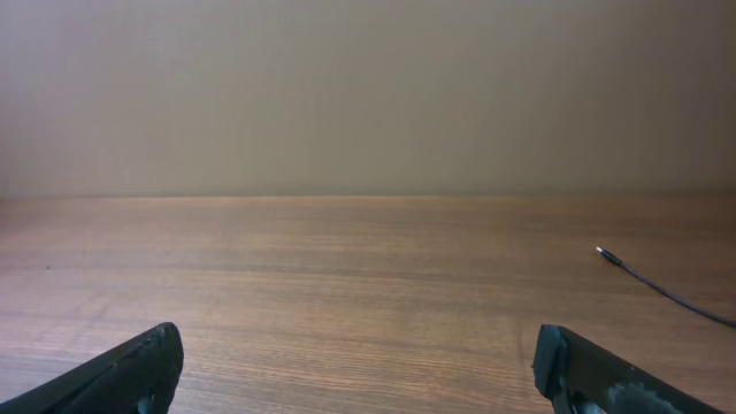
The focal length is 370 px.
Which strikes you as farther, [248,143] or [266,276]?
[248,143]

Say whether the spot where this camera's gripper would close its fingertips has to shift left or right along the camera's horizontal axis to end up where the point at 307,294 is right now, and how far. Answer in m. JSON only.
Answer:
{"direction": "left", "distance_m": 0.063}

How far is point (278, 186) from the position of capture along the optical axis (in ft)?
2.22

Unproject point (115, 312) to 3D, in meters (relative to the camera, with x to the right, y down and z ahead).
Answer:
(-0.279, 0.120, 0.415)

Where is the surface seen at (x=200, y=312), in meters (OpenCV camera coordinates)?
(-0.177, 0.115, 0.402)

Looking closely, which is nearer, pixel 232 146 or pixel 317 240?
pixel 317 240

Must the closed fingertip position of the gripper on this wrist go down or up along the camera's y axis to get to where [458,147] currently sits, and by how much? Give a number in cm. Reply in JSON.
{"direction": "up", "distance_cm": 12.7}

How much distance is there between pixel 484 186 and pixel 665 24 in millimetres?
309

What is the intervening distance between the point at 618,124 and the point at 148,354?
63.5 cm

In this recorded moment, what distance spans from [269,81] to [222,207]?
23.1cm

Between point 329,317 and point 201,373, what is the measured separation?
124 millimetres

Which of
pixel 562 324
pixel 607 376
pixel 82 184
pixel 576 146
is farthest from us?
pixel 82 184

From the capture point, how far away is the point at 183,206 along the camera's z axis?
67.3 cm

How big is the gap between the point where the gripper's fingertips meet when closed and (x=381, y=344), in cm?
26.1

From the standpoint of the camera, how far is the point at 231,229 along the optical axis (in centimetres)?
57.5

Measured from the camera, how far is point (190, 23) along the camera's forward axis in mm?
578

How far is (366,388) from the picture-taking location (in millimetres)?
299

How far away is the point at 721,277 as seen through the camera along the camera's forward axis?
1.241 ft

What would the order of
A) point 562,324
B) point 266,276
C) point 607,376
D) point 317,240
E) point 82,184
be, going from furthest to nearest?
point 82,184, point 317,240, point 266,276, point 562,324, point 607,376

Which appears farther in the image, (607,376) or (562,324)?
(562,324)

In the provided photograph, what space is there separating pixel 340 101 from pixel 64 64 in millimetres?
494

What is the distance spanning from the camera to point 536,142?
1.863 ft

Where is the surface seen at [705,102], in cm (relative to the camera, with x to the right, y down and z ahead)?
(46.6, -14.0, 50.6)

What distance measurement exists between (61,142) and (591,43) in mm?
925

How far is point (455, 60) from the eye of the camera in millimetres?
537

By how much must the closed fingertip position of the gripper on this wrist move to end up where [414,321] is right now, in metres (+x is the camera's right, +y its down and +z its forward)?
(0.049, 0.078, 0.268)

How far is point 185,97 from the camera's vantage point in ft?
2.08
